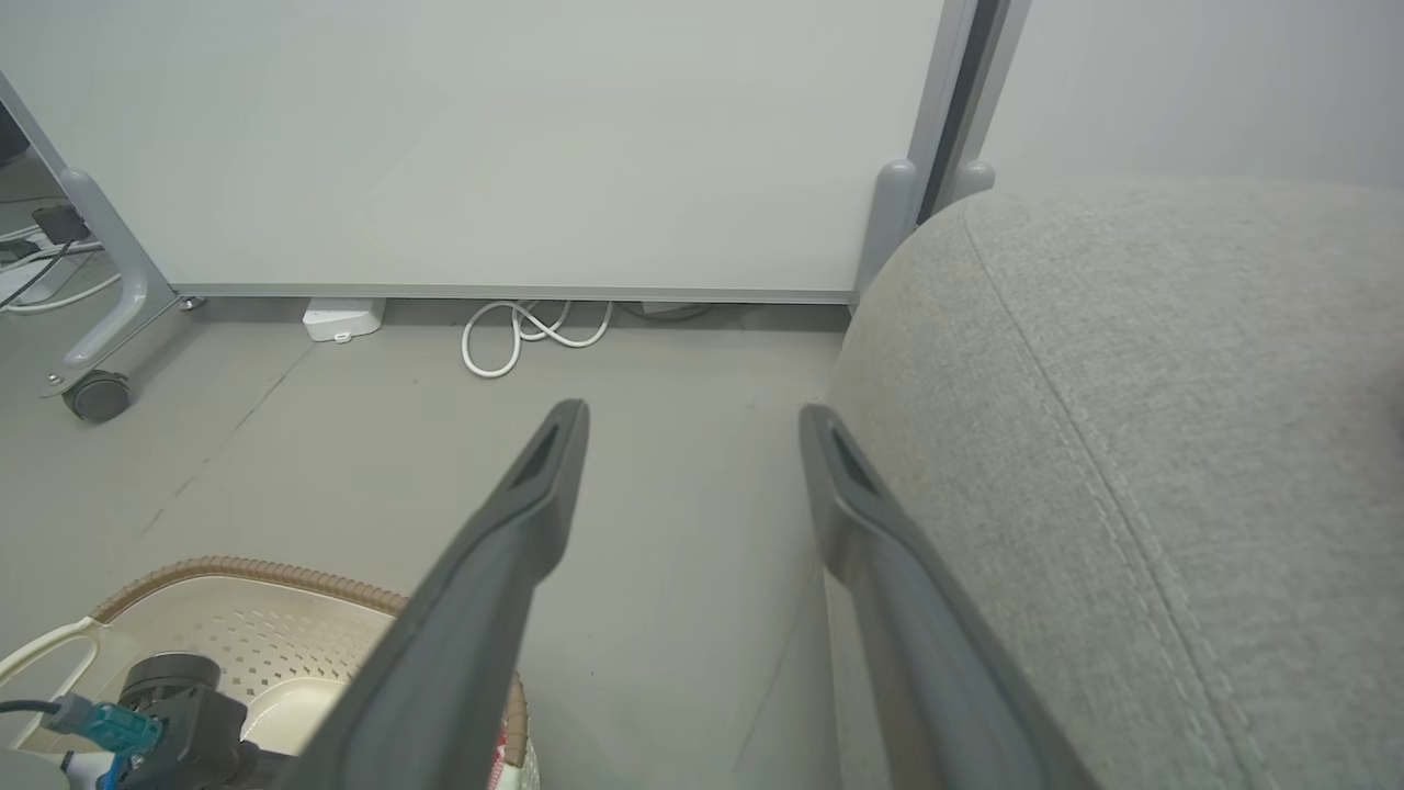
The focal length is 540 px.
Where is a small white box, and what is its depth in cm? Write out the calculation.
Position in the image: (342, 319)
Opposite edges: (303, 320), (382, 320)
Size in the image = 382 - 303 = 79 px
Actual size ≈ 10.0 cm
Depth = focal length · actual size / size in the image = 540 · 10.0 / 79 = 68.4 cm
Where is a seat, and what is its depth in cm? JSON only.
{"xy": [1152, 439], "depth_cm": 14.6}
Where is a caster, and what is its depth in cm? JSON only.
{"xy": [97, 396], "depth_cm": 60.4}
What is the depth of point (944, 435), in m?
0.20
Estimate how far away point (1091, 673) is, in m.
0.12
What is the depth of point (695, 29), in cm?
47.1
